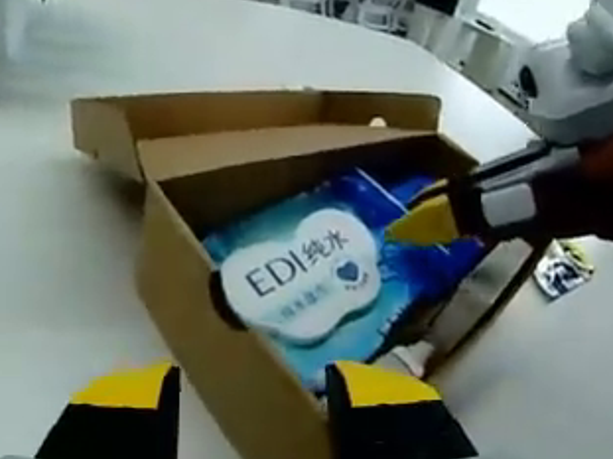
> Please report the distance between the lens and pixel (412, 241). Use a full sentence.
Relative to the camera, pixel (412, 241) sits at a depth of 27 cm.
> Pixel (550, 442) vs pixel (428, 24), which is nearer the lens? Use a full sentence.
The nearer to the camera, of pixel (550, 442) and pixel (428, 24), is pixel (550, 442).
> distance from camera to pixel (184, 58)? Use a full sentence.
Pixel (184, 58) has a depth from the camera of 55 cm.
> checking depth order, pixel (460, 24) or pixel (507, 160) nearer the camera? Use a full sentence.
Of pixel (460, 24) and pixel (507, 160), the one in front from the camera's view is pixel (507, 160).
